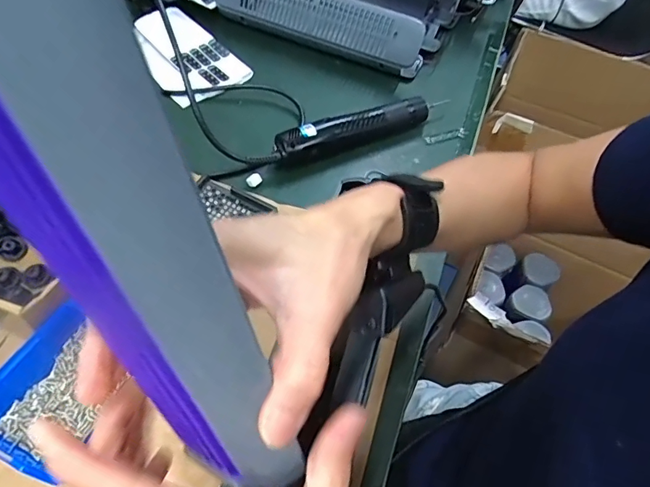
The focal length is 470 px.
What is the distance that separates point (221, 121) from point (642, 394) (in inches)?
20.55

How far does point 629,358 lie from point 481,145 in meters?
0.879

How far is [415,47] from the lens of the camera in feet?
2.119

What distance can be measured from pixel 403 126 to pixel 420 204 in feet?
1.063

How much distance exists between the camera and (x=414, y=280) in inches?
12.50

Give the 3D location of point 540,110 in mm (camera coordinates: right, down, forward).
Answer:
(614, -380, 1335)

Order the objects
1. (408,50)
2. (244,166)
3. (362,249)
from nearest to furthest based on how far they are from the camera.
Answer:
(362,249), (244,166), (408,50)

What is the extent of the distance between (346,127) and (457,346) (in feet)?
1.337

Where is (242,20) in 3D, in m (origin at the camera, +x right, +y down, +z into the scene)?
(-0.118, -0.321, 0.674)

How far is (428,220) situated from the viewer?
289mm

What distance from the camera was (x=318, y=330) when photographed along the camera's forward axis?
194 mm

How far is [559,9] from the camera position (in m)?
1.423

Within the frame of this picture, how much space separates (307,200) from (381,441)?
0.838ft

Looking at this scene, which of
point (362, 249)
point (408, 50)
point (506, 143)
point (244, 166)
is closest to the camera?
point (362, 249)

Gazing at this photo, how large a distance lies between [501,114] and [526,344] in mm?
521

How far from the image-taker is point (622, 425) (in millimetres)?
228

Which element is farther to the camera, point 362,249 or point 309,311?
point 362,249

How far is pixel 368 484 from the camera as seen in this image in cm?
35.2

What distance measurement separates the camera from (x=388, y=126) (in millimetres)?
561

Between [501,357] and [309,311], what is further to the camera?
[501,357]

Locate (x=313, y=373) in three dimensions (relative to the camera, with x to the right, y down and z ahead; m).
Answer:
(-0.004, 0.051, 0.184)

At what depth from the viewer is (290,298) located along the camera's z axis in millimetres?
200

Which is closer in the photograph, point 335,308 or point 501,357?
point 335,308
